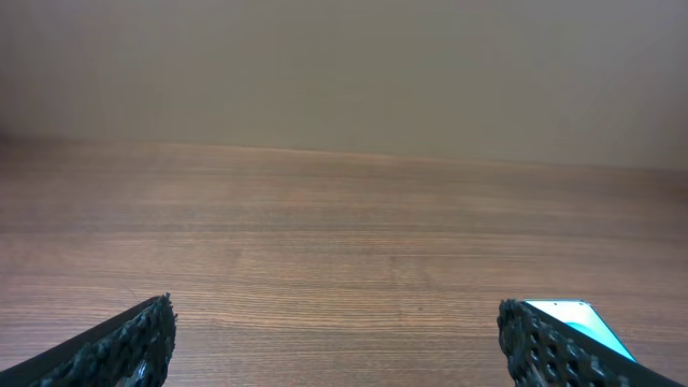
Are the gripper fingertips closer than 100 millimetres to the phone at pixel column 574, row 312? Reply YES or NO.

NO

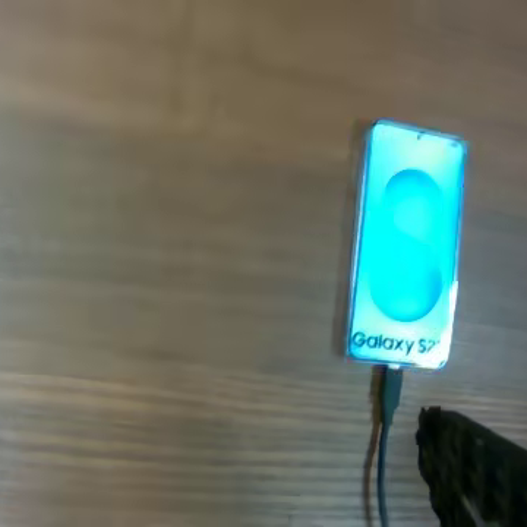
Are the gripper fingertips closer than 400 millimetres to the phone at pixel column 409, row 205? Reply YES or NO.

YES

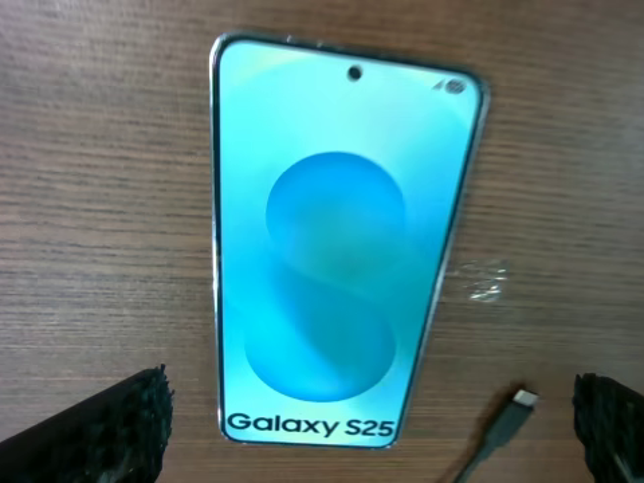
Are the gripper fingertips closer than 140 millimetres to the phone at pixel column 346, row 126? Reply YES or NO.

YES

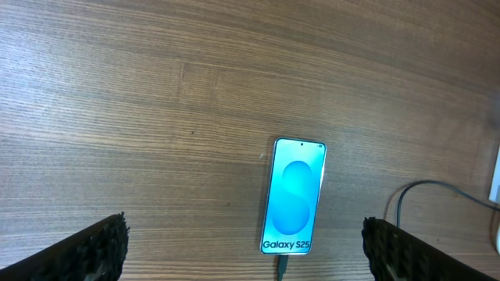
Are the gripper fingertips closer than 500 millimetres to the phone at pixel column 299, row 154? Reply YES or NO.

YES

